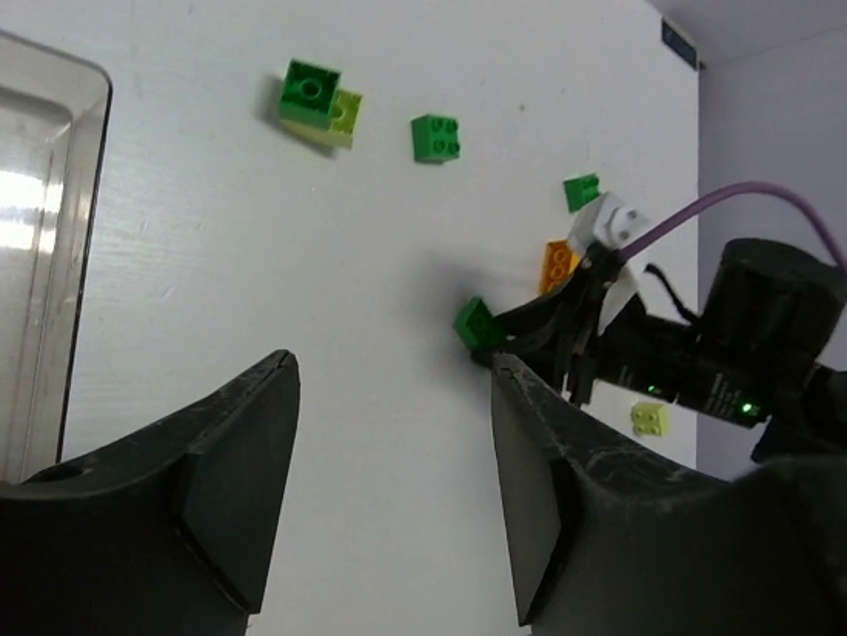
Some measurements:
[request] Where does the square green brick at (476,324) sit laterally compared with the fingertips?
A. right: 2.1 inches B. left: 2.1 inches
[reply] A. right: 2.1 inches
[request] Compute the distance from the fingertips to the dark green lego at (435,131).
A. 51.6 inches B. 13.4 inches C. 6.8 inches D. 26.3 inches
[reply] B. 13.4 inches
[request] if the hand moves 4 inches straight ahead, does it still fall short of the square green brick at (476,324)
A. No B. Yes
[reply] B. Yes
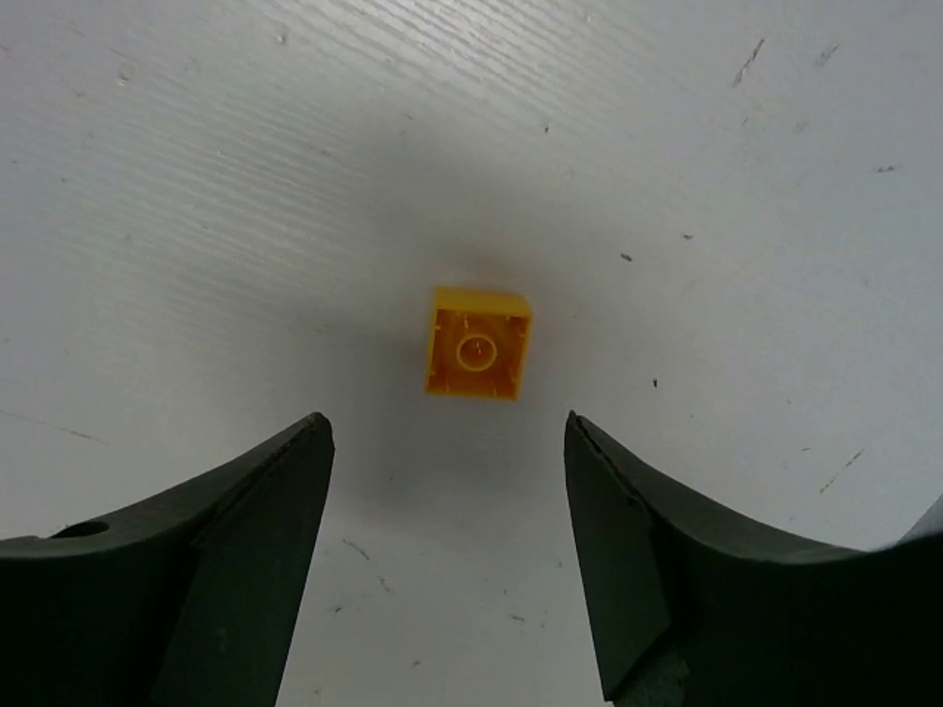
[request] Where does the orange block sit laterally compared with the fingertips, in inches?
[reply] Right: 0.3 inches
[request] if the hand moves 4 inches straight ahead, does it still fall short of the orange block
A. Yes B. No
[reply] B. No
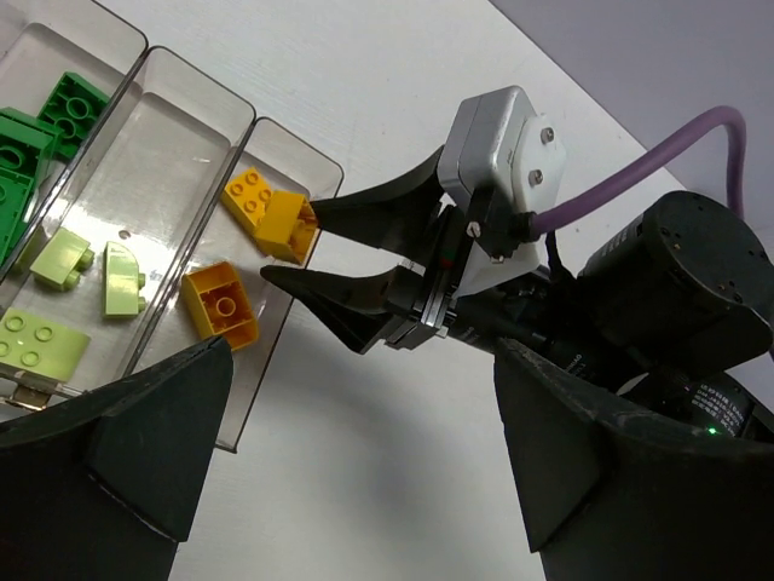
[request] Where does the orange block at (213,291) sit laterally compared with the fingertips?
A. right: 4.4 inches B. left: 4.4 inches
[reply] B. left: 4.4 inches
[request] if the hand moves 8 inches straight ahead, does it still fall short of the orange block at (213,291)
A. No B. Yes
[reply] A. No
